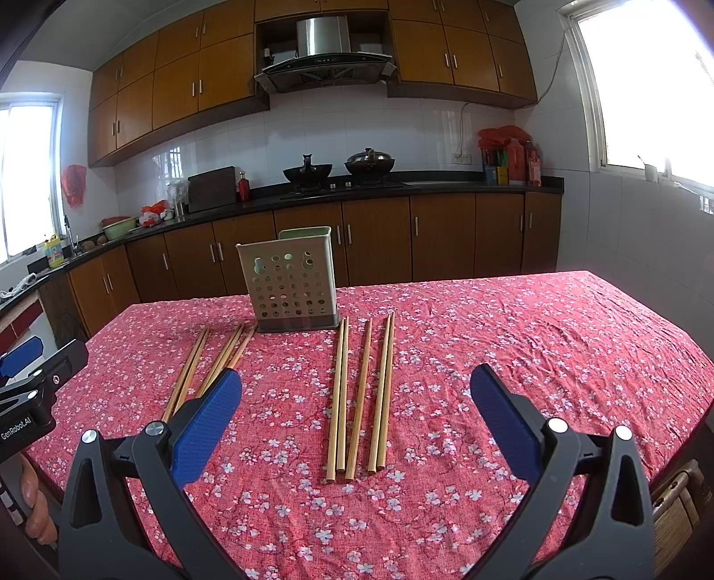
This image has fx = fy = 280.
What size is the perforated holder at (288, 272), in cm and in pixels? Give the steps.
True span ≈ 15.7 cm
Edge pixels: (283, 231), (292, 331)
Span in pixels = √((292 − 283)² + (331 − 231)²) = 100 px
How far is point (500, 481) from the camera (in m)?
0.160
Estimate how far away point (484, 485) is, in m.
0.161
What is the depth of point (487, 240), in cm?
157.9
